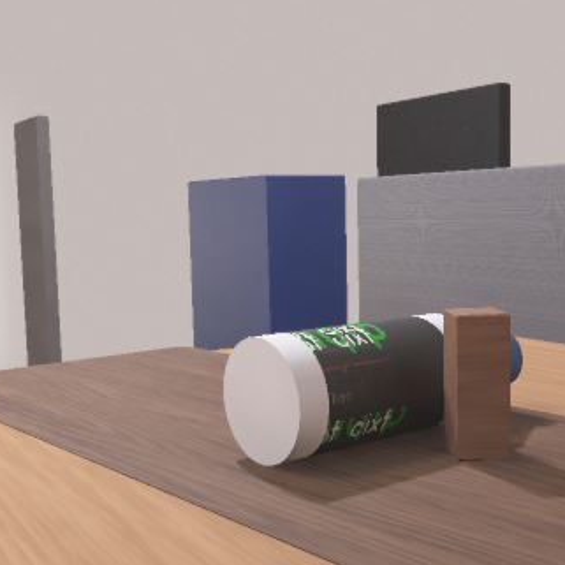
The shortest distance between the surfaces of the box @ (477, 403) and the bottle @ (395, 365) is 0.2 in.
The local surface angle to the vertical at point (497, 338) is 0°.
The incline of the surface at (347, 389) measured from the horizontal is 79°.
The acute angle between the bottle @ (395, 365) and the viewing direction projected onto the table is 53°.
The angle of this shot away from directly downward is 85°.
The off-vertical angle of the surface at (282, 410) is 0°.
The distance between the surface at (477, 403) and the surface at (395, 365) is 1.5 in.
